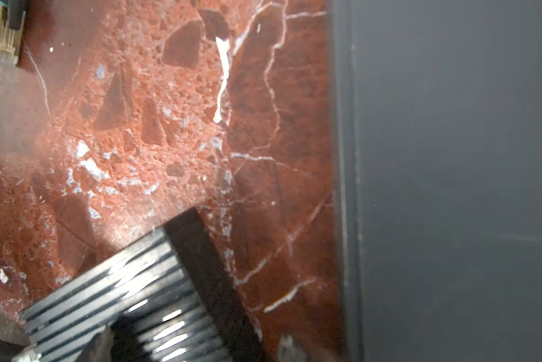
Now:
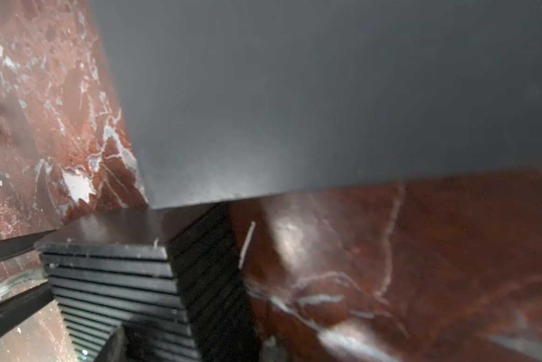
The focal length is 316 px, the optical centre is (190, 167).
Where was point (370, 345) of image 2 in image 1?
out of view
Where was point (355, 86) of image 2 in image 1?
out of view
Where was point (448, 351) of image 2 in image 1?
out of view
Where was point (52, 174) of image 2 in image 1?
hidden
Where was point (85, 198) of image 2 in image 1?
hidden
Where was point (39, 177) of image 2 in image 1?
hidden
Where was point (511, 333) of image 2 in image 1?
out of view
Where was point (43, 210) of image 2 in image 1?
hidden
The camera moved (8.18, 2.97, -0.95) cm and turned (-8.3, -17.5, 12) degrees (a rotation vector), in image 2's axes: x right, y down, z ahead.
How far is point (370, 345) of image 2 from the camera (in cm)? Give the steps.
Match in image 1: out of view, so can't triangulate
Depth ≈ 7.8 cm
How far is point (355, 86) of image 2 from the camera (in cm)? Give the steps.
Match in image 1: out of view, so can't triangulate
Depth ≈ 4.4 cm
